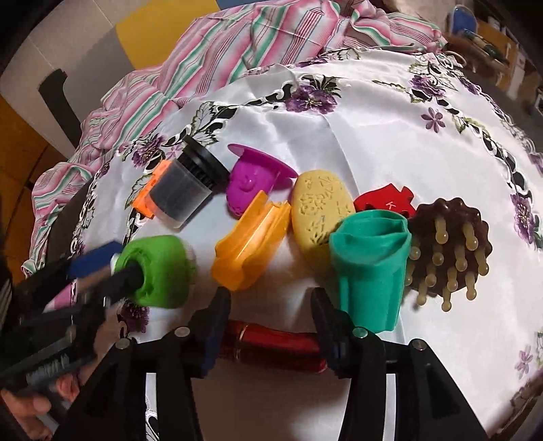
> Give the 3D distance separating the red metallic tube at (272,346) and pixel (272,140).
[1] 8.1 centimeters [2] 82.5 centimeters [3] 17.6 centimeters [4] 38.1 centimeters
[3]
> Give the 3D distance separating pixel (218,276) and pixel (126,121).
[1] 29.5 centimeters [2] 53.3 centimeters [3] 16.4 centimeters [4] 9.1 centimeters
[2]
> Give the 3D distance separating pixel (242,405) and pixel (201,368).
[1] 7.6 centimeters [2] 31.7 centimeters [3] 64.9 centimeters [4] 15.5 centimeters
[1]
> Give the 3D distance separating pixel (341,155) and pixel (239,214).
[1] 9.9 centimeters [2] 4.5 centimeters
[1]
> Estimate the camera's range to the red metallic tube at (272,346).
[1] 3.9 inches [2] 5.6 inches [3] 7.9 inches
[1]
